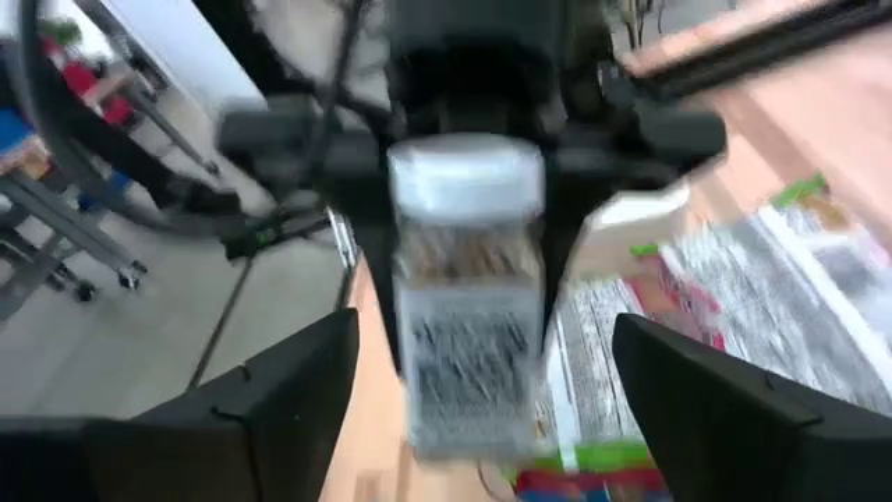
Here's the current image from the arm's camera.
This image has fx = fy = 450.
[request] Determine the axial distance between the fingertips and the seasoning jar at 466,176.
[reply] ~0.7 inches
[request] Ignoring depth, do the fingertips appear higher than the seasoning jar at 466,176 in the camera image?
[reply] no
